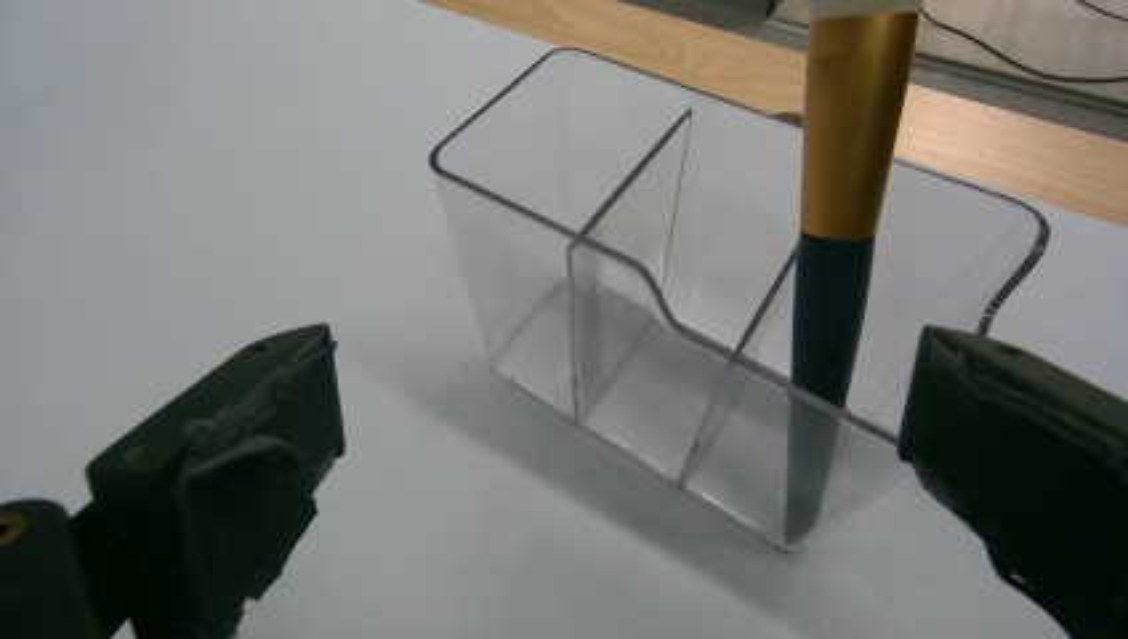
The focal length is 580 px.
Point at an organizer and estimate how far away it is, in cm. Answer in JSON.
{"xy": [573, 158], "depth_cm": 18.9}
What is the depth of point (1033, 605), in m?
0.174
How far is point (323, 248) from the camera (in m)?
0.262
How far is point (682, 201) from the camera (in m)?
0.180
